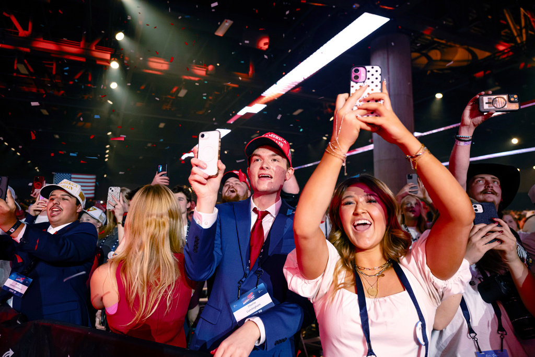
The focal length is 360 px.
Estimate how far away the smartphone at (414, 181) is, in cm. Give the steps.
Opposite edges: (412, 173), (412, 193)
Physical span across the view ~ 14.8 cm
Span in the image = 193 - 173 = 20 px
Distance from the camera = focal length * physical span / span in the image = 360 * 14.8 / 20 = 266.4 cm
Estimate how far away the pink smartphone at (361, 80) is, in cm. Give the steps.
Opposite edges: (356, 65), (356, 109)
Physical span across the view ~ 10.8 cm
Span in the image = 109 - 65 = 44 px
Distance from the camera = focal length * physical span / span in the image = 360 * 10.8 / 44 = 88.4 cm
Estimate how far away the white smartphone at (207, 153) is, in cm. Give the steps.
Opposite edges: (212, 130), (209, 176)
Physical span across the view ~ 14.5 cm
Span in the image = sqrt((212 - 209)**2 + (176 - 130)**2) = 46 px
Distance from the camera = focal length * physical span / span in the image = 360 * 14.5 / 46 = 113.5 cm
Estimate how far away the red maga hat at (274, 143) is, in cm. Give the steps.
Opposite edges: (244, 149), (290, 149)
Physical span across the view ~ 17.1 cm
Span in the image = 290 - 244 = 46 px
Distance from the camera = focal length * physical span / span in the image = 360 * 17.1 / 46 = 133.8 cm
